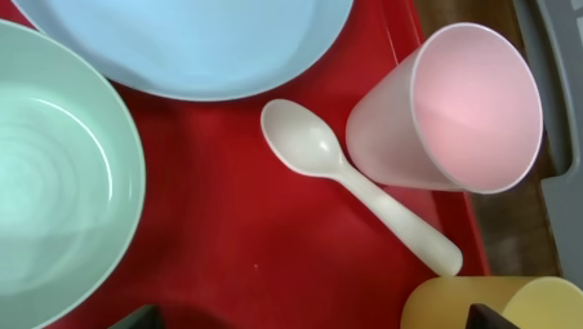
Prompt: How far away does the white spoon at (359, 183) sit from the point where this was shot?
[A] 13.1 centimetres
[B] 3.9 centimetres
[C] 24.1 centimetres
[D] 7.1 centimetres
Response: C

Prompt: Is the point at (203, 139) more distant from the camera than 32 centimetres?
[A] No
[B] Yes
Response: A

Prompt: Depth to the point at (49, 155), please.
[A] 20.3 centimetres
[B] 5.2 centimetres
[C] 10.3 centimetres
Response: A

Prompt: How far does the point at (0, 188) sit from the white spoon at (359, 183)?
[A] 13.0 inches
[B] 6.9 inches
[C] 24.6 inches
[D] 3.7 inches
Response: B

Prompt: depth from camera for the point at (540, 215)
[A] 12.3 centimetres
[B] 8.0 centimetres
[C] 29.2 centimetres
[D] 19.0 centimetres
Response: C

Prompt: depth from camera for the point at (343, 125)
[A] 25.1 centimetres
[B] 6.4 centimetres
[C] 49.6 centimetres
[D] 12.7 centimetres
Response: A

